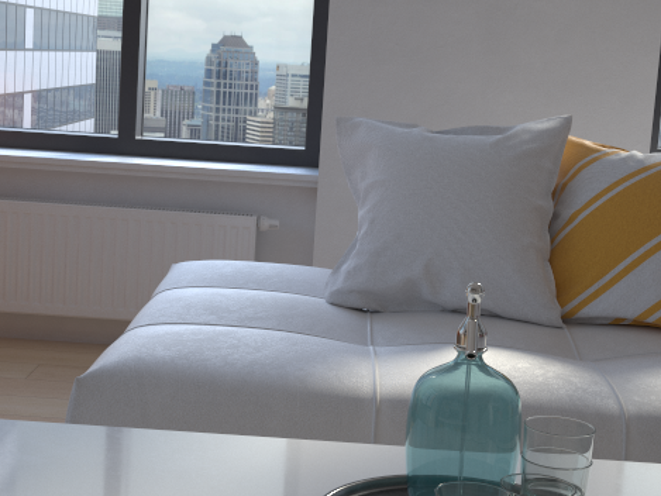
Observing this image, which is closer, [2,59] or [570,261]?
[570,261]

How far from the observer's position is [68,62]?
4248mm

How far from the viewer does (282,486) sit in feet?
4.83

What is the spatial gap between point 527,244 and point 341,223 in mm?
1276

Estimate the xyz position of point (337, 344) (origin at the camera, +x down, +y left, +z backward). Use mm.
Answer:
(180, -13, -2327)

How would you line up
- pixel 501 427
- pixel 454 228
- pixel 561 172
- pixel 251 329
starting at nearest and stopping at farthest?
pixel 501 427, pixel 251 329, pixel 454 228, pixel 561 172

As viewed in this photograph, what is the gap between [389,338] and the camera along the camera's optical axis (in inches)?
98.1

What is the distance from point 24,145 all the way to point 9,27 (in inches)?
16.5

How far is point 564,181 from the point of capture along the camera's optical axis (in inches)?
110

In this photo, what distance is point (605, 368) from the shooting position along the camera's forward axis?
7.53 ft

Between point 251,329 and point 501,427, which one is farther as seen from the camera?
point 251,329

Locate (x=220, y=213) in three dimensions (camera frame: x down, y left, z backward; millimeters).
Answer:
(-108, 345, -3919)

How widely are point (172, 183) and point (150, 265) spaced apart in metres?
0.28

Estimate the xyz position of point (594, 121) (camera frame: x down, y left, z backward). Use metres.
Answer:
(-0.38, -0.80, -3.80)

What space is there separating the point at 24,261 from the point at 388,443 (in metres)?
2.17

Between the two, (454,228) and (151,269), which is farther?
(151,269)

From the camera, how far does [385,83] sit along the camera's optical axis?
3.79 meters

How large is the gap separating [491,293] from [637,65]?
4.74ft

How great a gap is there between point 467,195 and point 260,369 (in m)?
0.75

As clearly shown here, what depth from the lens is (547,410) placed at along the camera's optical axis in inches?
81.5

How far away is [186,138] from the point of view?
14.1 ft

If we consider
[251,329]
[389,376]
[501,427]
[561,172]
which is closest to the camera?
[501,427]

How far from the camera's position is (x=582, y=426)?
1393mm
